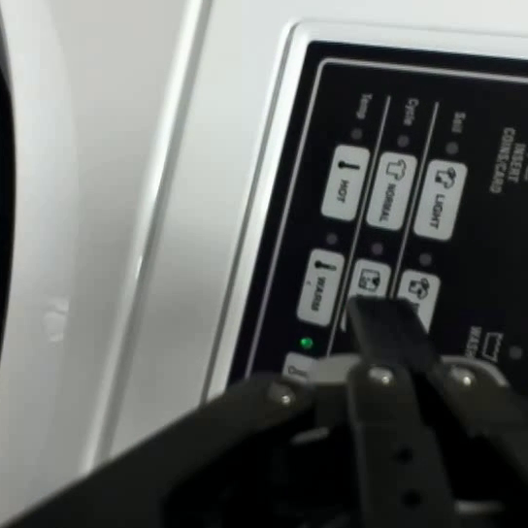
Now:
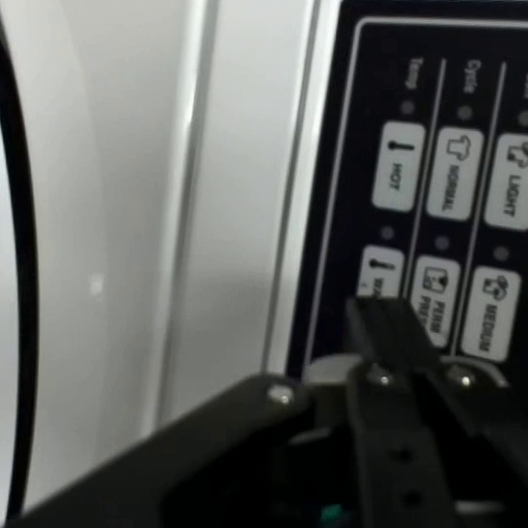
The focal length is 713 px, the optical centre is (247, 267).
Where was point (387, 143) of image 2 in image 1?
[337, 162]
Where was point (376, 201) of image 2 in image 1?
[324, 211]
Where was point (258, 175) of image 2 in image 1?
[225, 185]
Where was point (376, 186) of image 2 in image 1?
[325, 199]
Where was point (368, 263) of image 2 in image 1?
[313, 264]
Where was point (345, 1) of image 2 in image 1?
[311, 44]
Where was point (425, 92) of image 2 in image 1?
[372, 122]
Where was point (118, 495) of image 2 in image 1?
on the gripper
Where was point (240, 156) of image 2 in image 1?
[210, 168]
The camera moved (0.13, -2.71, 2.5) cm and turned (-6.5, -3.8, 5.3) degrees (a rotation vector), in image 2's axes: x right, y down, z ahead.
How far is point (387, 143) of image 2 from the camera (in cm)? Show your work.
Match in image 1: (337, 162)
Lens distortion: small
With the camera's turn undone = (337, 162) rotated by (6.5, 3.8, -5.3) degrees = (374, 66)
Disparity in y = 66 - 143 = -77 px
Pixels from centre = 66 - 267 = -201 px
Depth = (focal length × move down - pixels from centre × move ahead) / disparity = (713 × (-2.71) - (-201) × 2.5) / (-77) = (-1932.23 - (-502.5)) / (-77) = -1429.73 / (-77) = 18.6 cm
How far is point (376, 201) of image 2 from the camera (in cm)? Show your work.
Match in image 1: (324, 211)
Lens distortion: small
With the camera's turn undone = (324, 211) rotated by (6.5, 3.8, -5.3) degrees = (364, 118)
Disparity in y = 118 - 201 = -83 px
Pixels from centre = 118 - 267 = -149 px
Depth = (focal length × move down - pixels from centre × move ahead) / disparity = (713 × (-2.71) - (-149) × 2.5) / (-83) = (-1932.23 - (-372.5)) / (-83) = -1559.73 / (-83) = 18.8 cm
